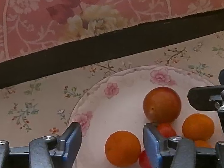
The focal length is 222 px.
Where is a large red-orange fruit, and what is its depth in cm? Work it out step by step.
Pixel: (161, 104)
Edge pixels: (142, 105), (181, 105)
Span in pixels = 181 - 142 = 39 px
Real span ~ 4.2 cm
Depth = focal length * real span / span in pixels = 222 * 4.2 / 39 = 23.9 cm
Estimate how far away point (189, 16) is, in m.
0.332
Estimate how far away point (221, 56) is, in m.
0.330
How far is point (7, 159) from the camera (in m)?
0.082
